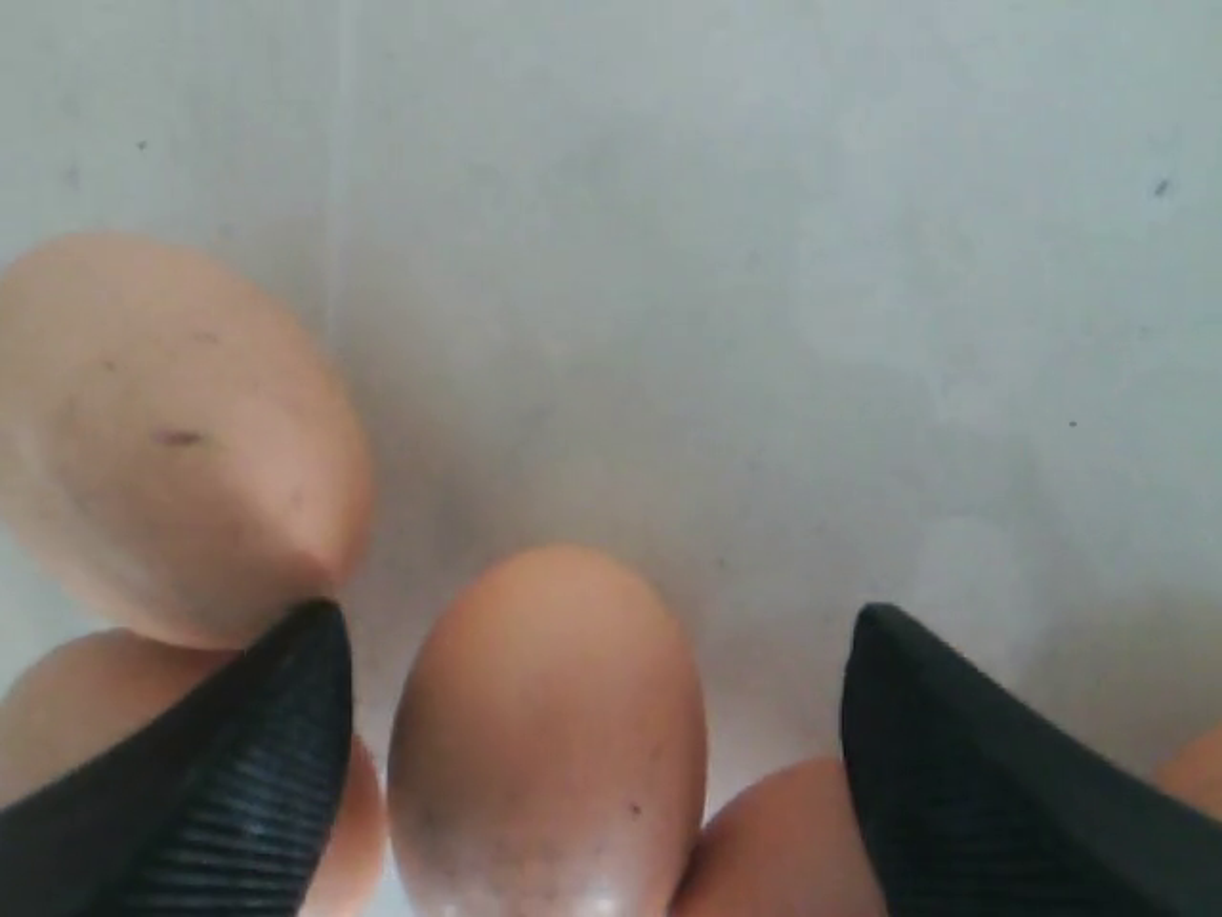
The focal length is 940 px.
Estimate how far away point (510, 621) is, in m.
0.11
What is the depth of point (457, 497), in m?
0.15
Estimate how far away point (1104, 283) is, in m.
0.13
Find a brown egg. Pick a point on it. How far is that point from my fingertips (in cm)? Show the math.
Where the fingertips would meet: at (604, 668), depth ≈ 12.0 cm
Brown egg: at (548, 753), depth ≈ 10.6 cm
Ahead = object depth − fingertip depth = 10.6 − 12.0 = -1.4 cm
Right of the fingertips ≈ -0.6 cm
Down from the fingertips ≈ 0.6 cm
Straight-line distance = √(ahead² + right² + down²) = √((-1.4)² + (-0.6)² + 0.6²) = 1.6 cm
